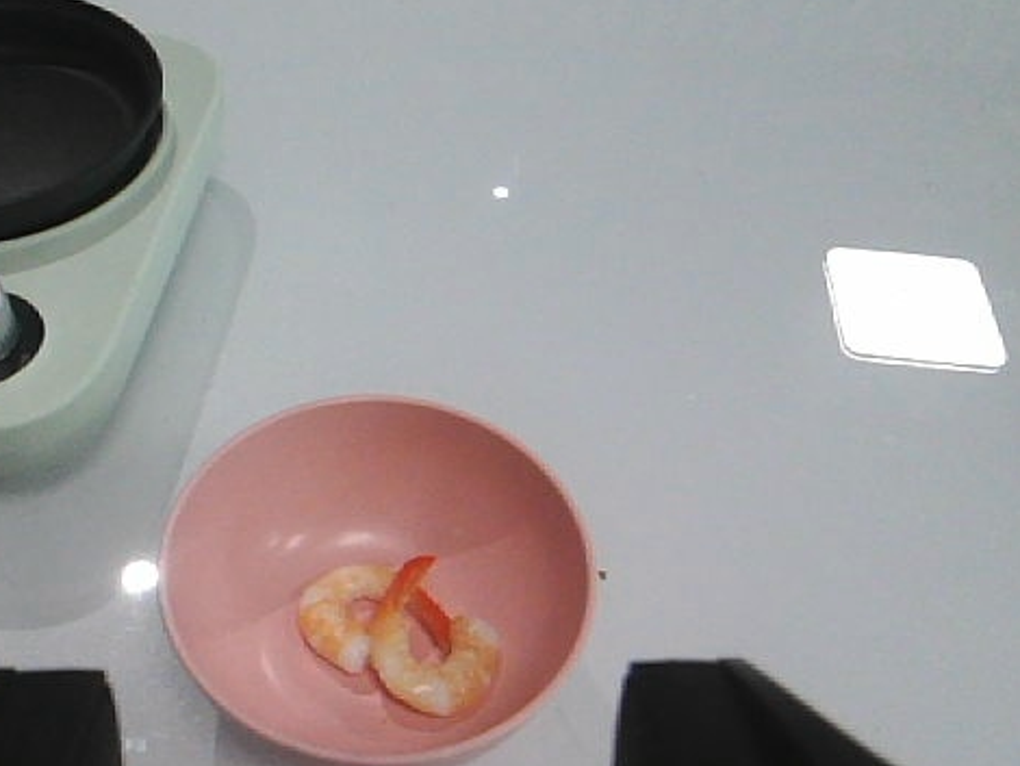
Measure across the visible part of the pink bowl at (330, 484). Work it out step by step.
True span: about 13.1 cm
Edges: (161, 581), (593, 581)
Span in the image = 593 - 161 = 432 px
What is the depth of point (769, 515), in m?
0.407
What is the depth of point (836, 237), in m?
0.512
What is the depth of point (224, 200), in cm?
52.6
